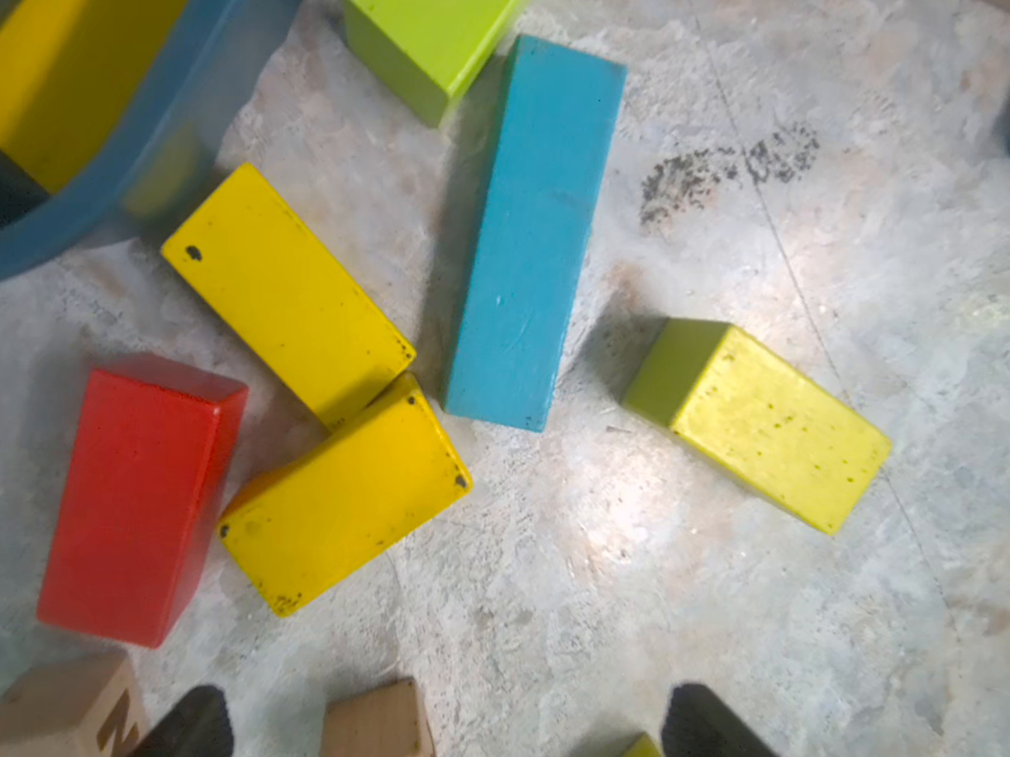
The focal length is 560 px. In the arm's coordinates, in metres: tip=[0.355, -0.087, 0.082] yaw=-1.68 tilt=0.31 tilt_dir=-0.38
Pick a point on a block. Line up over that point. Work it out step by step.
Block: pixel (564, 88)
Going straight down, the gripper lands at: (429, 520)
Gap right in the picture ≈ 0.033 m
Gap up in the picture ≈ 0.109 m
Picture right, in the arm's axes = (cos(yaw), sin(yaw)) = (cos(-1.68), sin(-1.68)) = (-0.109, -0.994)
Picture up, in the arm's axes = (-sin(yaw), cos(yaw)) = (0.994, -0.109)
Move = gap right * picture right + gap up * picture up = 0.033 * (-0.109, -0.994) + 0.109 * (0.994, -0.109) = (0.105, -0.045) m
Target = tip + move = (0.355, -0.087) + (0.105, -0.045) = (0.460, -0.132) m
Length of the move = sqrt(0.105^2 + (-0.045)^2) = 0.114 m
Lined up before moving (within 0.02 m)? 0.114 >= 0.02, so no
